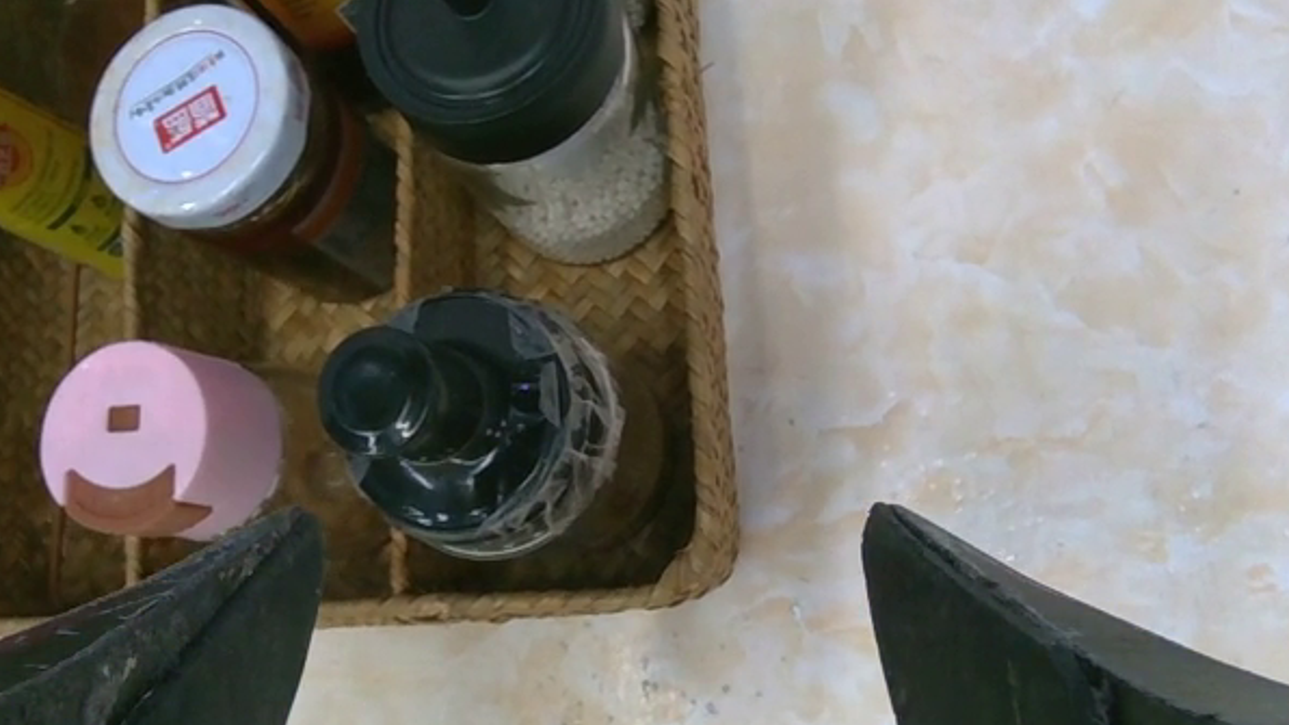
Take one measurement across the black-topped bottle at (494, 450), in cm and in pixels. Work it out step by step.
Actual span ≈ 6.0 cm
Edges: (481, 292), (503, 558)
Apparent span = √((503 − 481)² + (558 − 292)²) = 267 px
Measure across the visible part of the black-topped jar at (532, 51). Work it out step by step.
Actual span ≈ 5.6 cm
Edges: (403, 111), (619, 11)
Apparent span = √((619 − 403)² + (111 − 11)²) = 238 px
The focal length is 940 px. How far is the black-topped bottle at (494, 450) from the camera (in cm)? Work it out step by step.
Depth = focal length × actual span / apparent span = 940 × 6.0 / 267 = 21.1 cm
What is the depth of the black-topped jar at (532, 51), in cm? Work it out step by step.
Depth = focal length × actual span / apparent span = 940 × 5.6 / 238 = 22.1 cm
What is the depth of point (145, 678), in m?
0.091
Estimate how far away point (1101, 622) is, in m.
0.098
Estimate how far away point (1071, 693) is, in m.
0.084
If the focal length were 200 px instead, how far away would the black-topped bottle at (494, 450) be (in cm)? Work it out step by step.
Depth = focal length × actual span / apparent span = 200 × 6.0 / 267 = 4.5 cm
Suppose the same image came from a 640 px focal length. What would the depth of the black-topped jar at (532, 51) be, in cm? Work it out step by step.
Depth = focal length × actual span / apparent span = 640 × 5.6 / 238 = 15.1 cm
